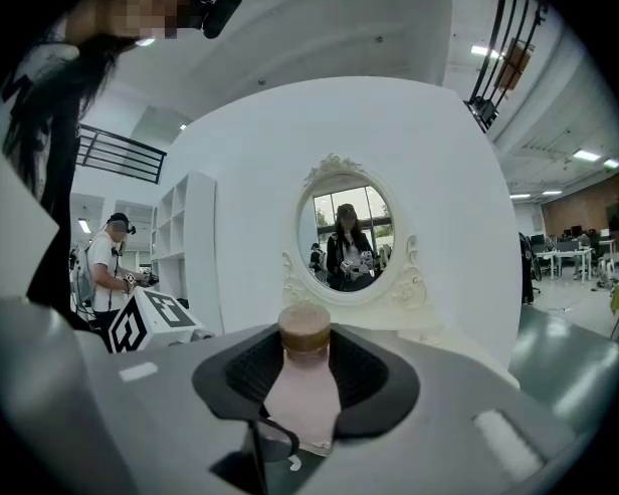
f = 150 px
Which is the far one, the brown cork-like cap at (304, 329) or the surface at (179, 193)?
The surface at (179, 193) is deeper.
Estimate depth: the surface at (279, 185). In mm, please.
The depth is 802 mm.
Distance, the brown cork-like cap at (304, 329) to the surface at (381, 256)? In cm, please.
59.5 cm
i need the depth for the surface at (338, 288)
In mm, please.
About 666 mm.
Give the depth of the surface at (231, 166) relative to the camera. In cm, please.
Roughly 101.8 cm.
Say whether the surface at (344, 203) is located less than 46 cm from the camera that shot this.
no
